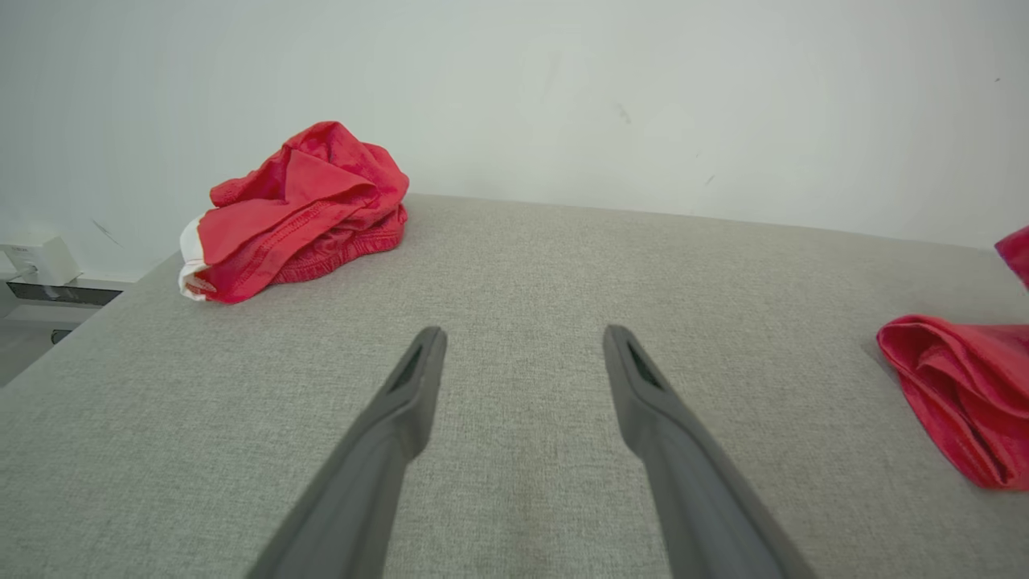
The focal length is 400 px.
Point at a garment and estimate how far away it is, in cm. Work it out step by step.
Location: (309, 214)
Edges: (183, 252), (398, 168)
Size in pixels = sqrt((398 - 183)**2 + (252 - 168)**2) = 231 px
Actual size ~ 16.1 cm
Depth = focal length * actual size / size in pixels = 400 * 16.1 / 231 = 27.9 cm
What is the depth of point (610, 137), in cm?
58.8
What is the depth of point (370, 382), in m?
0.213
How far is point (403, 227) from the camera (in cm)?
33.5
